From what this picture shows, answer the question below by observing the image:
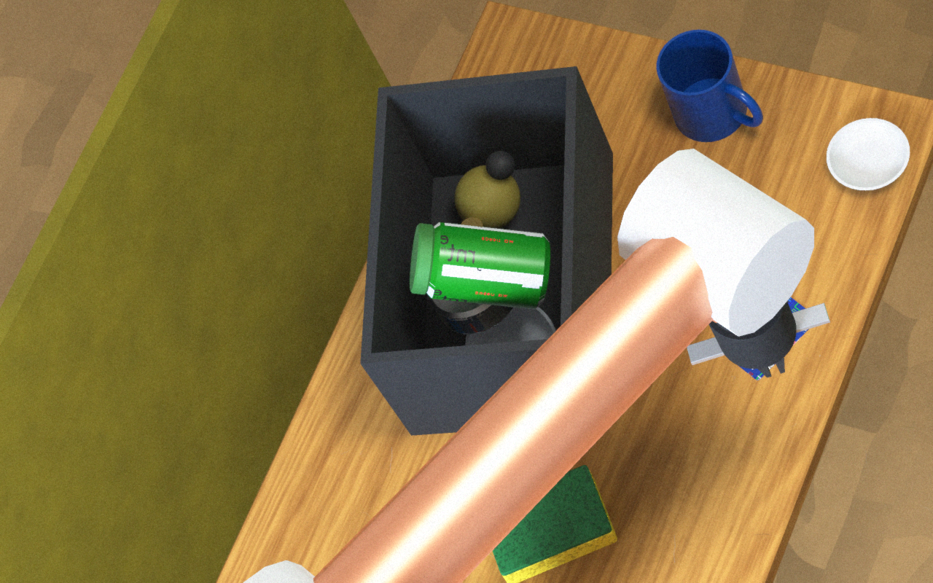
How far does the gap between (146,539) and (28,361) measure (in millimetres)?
371

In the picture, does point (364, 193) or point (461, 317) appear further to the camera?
point (364, 193)

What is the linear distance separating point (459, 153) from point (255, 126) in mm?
301

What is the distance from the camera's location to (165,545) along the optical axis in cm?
269.1

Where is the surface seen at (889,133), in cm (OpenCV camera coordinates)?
(41.9, -15.6, 236.4)

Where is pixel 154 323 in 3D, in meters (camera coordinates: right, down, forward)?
(-0.333, 0.035, 2.547)

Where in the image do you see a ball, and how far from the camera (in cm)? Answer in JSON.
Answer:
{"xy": [500, 165], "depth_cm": 237.3}

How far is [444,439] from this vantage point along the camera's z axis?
2351 millimetres

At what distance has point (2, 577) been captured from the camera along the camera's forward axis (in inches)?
94.67

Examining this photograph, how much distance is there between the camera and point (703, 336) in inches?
91.66

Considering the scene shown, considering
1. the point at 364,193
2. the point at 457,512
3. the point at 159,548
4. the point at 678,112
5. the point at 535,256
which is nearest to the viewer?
the point at 457,512

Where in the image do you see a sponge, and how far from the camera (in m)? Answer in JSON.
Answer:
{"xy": [557, 529], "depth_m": 2.241}

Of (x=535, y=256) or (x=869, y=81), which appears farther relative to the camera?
(x=869, y=81)

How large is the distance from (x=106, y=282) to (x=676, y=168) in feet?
2.565

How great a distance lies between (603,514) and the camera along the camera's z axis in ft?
7.335

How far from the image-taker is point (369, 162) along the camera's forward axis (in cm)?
291.0

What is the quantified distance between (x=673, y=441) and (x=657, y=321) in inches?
18.79

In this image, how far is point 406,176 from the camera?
2.388 metres

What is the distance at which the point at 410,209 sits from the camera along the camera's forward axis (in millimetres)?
2393
